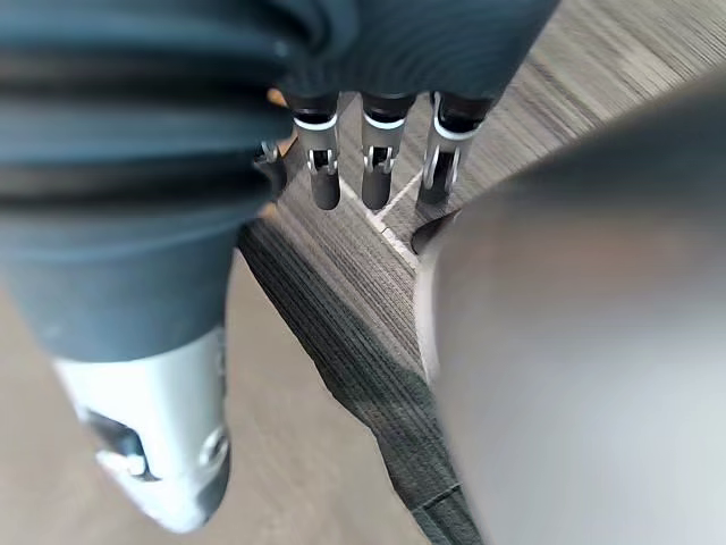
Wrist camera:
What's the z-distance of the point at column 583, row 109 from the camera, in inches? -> approximately 23.4 inches
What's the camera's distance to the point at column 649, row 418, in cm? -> approximately 6.1 centimeters
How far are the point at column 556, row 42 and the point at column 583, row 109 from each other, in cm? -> approximately 13.4 centimeters
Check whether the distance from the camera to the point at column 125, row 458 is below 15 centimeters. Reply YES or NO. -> YES
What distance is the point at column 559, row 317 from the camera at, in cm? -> approximately 7.6 centimeters
